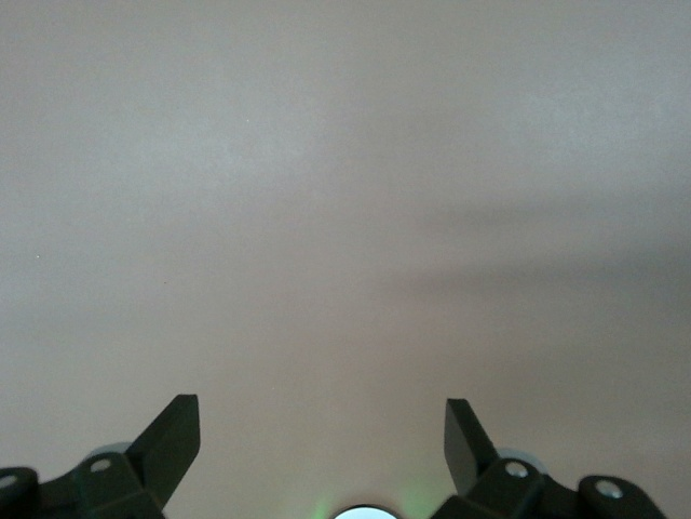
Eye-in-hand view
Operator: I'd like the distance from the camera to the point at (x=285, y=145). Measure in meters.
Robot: The camera is 0.59 meters from the point at (x=285, y=145).
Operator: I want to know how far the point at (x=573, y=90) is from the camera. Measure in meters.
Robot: Looks like 0.56 meters.
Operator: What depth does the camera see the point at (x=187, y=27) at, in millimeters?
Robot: 558 millimeters, roughly.
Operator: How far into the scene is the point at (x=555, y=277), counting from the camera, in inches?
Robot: 24 inches or so.
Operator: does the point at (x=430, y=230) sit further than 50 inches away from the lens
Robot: nope
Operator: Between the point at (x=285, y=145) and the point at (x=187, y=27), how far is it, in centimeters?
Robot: Close to 20 centimeters.
